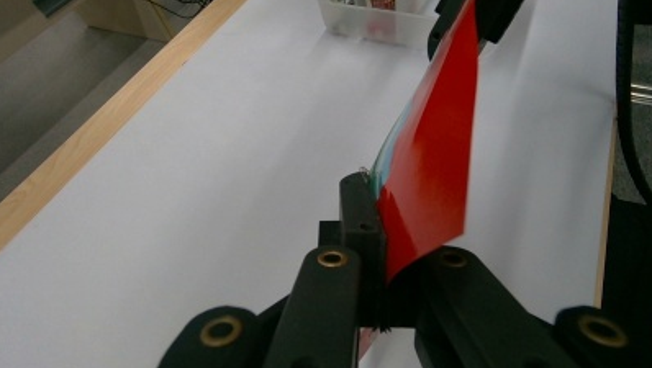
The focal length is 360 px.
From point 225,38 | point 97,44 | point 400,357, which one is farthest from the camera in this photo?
point 97,44

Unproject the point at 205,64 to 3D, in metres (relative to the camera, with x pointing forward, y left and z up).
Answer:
(0.470, 0.158, 0.158)

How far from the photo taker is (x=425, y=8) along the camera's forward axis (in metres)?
0.46

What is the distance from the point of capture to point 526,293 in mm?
256

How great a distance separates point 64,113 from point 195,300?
5.057 ft

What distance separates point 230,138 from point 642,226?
43.2 cm

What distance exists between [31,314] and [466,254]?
38.2 centimetres

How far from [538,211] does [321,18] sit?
36.8 centimetres

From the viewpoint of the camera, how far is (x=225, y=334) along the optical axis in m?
0.06

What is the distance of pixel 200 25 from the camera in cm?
56.3

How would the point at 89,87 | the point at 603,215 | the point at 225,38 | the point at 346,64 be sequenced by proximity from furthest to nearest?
the point at 89,87
the point at 225,38
the point at 346,64
the point at 603,215

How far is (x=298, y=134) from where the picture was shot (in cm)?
37.6

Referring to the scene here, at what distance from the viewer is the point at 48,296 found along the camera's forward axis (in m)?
0.32

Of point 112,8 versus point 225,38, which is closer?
point 225,38

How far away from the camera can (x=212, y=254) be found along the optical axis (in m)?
0.32

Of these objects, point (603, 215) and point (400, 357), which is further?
point (603, 215)

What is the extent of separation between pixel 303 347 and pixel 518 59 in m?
0.43

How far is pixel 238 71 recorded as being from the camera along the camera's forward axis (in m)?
0.45

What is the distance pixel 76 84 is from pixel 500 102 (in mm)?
1769

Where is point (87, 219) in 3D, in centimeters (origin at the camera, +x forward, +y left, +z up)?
(35.9, 23.8, -3.6)

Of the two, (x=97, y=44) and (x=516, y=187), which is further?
(x=97, y=44)

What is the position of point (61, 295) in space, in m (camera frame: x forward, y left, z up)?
(0.318, 0.233, -0.098)

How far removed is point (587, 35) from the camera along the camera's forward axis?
0.39 meters
